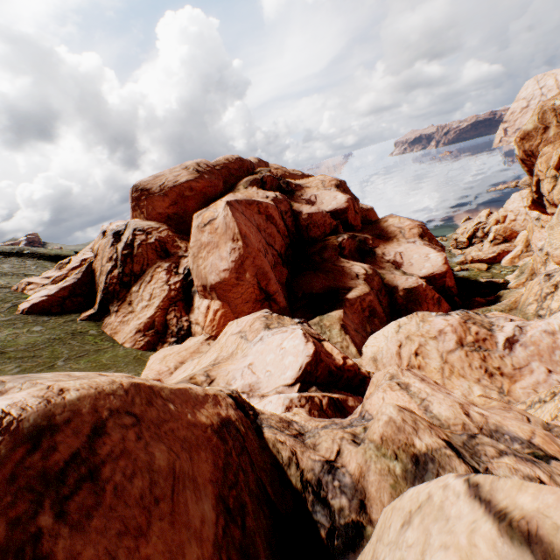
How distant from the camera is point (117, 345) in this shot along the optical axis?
29141mm

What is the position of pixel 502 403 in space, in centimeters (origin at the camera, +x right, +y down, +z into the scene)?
(434, 241, 546)

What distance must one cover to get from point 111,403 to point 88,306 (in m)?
41.3

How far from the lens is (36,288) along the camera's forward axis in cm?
3753

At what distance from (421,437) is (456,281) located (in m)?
53.0

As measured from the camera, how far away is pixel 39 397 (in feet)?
5.81

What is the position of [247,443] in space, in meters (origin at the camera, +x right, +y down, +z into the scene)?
(-0.38, 1.88, 3.23)

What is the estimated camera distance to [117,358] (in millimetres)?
26734

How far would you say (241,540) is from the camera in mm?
2277

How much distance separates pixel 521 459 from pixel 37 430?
4.19 metres

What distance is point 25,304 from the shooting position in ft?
108

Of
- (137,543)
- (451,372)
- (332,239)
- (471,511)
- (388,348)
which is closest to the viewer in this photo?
(471,511)

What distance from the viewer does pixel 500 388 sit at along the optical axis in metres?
14.7

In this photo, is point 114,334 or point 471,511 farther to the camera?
point 114,334

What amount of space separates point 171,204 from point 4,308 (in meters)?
22.9

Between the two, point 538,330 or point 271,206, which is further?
point 271,206

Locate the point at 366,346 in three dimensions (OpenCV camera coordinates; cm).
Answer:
(615, 478, 1998)

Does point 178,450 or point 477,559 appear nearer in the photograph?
point 477,559

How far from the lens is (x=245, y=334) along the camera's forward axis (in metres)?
18.4

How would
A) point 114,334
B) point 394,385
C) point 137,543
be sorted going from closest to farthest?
point 137,543 < point 394,385 < point 114,334

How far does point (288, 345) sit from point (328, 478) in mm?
11637

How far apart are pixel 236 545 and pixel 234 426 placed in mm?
1135

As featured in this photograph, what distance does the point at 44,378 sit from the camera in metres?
2.30
